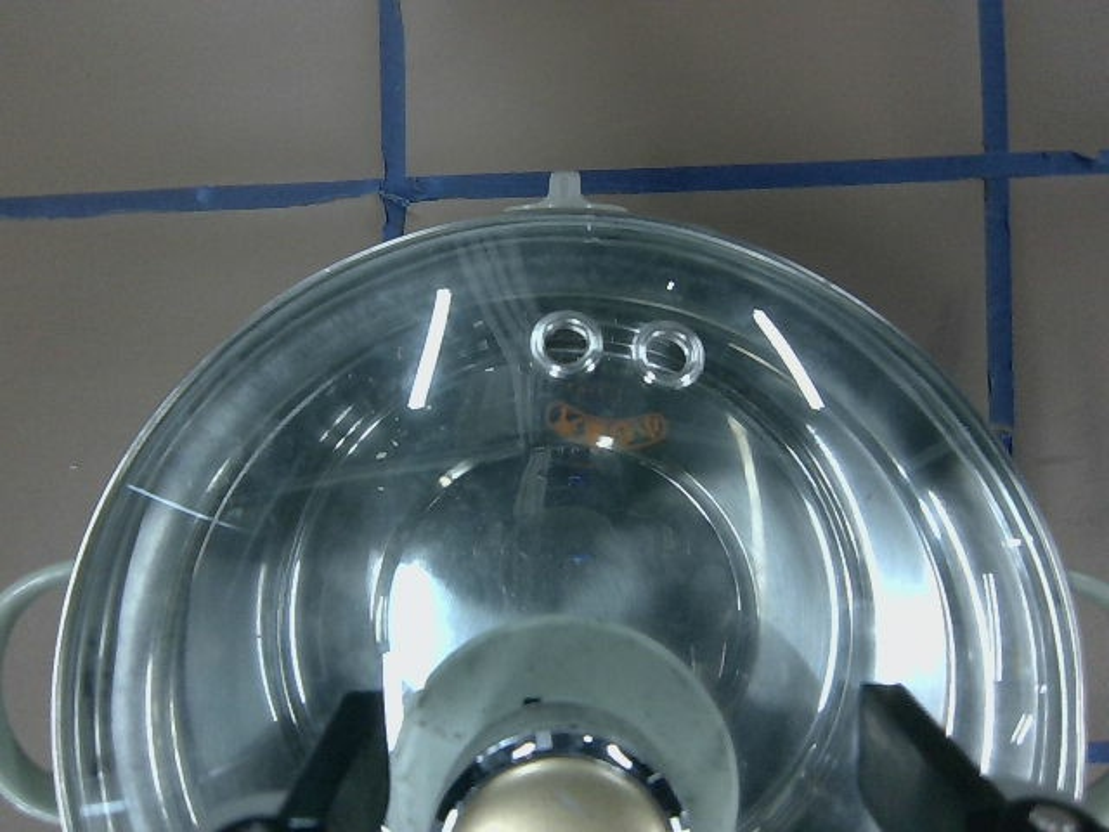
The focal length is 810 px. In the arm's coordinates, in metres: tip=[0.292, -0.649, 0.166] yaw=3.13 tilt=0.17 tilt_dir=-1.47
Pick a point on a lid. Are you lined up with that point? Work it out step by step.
Lid: pixel (837, 493)
Going straight down, the gripper lands at: (617, 706)
Error right in the picture ≈ 0.072 m
Error up in the picture ≈ 0.038 m
Picture right, in the arm's axes = (cos(yaw), sin(yaw)) = (cos(3.13), sin(3.13)) = (-1.000, 0.012)
Picture up, in the arm's axes = (-sin(yaw), cos(yaw)) = (-0.012, -1.000)
Move = error right × picture right + error up × picture up = 0.072 × (-1.000, 0.012) + 0.038 × (-0.012, -1.000) = (-0.072, -0.037) m
New position = tip + move = (0.292, -0.649) + (-0.072, -0.037) = (0.220, -0.686) m
Length of the move = √((-0.072)² + (-0.037)²) = 0.081 m
Lined up (within 0.02 m)? 0.081 ≥ 0.02, so no
